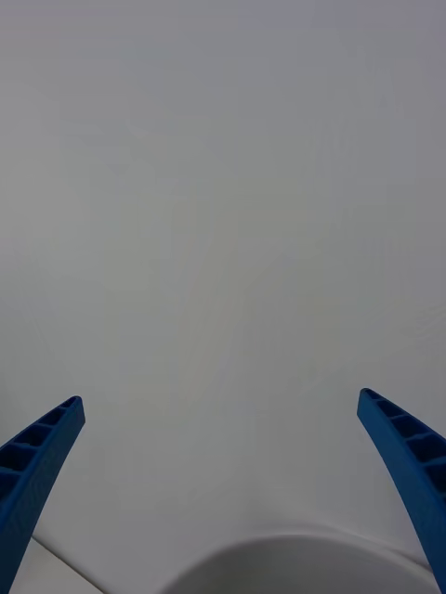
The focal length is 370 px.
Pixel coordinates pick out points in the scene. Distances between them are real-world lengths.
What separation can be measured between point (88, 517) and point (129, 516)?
0.096 m

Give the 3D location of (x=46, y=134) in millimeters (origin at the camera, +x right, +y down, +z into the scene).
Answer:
(-151, -142, 313)

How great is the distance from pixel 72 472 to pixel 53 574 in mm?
206

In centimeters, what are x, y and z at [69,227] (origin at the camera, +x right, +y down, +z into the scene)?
(-13.6, -6.2, 32.3)

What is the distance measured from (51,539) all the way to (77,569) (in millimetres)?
63

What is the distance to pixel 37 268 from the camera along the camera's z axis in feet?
1.204

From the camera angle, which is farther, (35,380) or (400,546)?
(35,380)

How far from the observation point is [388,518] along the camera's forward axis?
21.4 cm

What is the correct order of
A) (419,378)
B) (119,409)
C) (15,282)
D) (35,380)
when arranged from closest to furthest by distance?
(419,378)
(119,409)
(15,282)
(35,380)

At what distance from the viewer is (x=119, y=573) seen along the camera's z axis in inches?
17.55

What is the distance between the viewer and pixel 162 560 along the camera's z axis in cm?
38.0

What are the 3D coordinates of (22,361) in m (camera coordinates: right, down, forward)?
(-0.246, 0.079, 0.448)

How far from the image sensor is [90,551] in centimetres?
47.9

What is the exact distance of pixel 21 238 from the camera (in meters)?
0.369

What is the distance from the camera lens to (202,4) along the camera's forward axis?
0.675 ft

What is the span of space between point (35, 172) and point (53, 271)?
0.304 feet

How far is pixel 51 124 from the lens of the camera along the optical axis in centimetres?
30.7

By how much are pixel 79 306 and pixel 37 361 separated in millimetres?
133

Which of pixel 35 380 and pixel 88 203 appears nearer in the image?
pixel 88 203

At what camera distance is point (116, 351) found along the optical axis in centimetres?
33.0

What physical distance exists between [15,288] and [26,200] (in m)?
0.110

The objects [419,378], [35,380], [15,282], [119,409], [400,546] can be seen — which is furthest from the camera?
[35,380]

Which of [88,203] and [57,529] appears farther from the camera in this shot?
[57,529]
